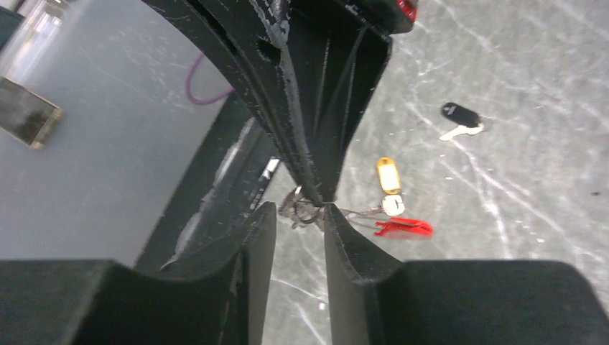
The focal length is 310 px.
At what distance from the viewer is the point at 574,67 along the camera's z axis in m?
0.387

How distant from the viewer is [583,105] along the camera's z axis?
1.232 ft

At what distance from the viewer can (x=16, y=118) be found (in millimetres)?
517

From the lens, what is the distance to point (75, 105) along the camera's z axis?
20.26 inches

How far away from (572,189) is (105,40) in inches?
28.60

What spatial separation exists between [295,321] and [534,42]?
1.547 ft

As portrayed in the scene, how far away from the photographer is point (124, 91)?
0.502 m

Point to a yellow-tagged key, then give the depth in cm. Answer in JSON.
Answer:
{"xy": [388, 175], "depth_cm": 39.5}

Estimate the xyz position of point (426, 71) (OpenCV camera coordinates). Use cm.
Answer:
(15.8, -13.5, 42.2)

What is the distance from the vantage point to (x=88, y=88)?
0.518 m

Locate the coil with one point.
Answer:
[296,211]

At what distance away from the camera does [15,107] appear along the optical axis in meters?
0.523

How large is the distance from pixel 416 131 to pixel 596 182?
207mm

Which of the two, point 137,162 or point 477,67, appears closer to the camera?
point 477,67

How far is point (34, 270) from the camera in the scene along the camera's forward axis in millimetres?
33

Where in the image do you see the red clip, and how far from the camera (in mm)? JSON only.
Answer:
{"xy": [404, 227], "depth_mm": 381}

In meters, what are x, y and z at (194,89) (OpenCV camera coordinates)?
(-0.178, -0.125, 0.477)

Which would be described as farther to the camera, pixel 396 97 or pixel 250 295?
pixel 396 97

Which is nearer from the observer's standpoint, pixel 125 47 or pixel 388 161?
pixel 388 161

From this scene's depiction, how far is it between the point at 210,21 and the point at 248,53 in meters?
0.015
